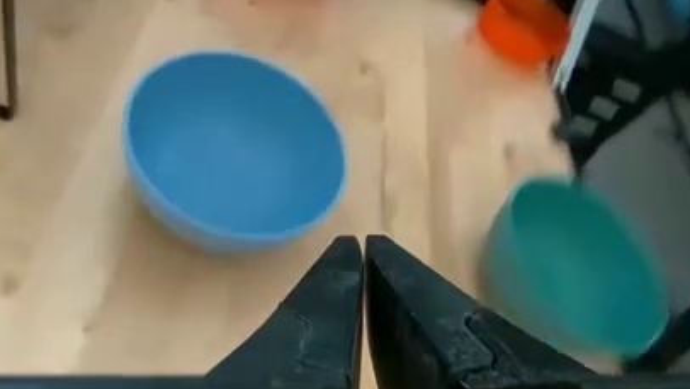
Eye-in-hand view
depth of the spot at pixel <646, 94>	86.9 cm
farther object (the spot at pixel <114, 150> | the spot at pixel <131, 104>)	the spot at pixel <114, 150>
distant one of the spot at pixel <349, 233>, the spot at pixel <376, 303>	the spot at pixel <349, 233>
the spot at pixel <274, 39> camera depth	52.1 cm
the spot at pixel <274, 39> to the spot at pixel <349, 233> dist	21.0 cm
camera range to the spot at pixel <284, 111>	41.3 cm
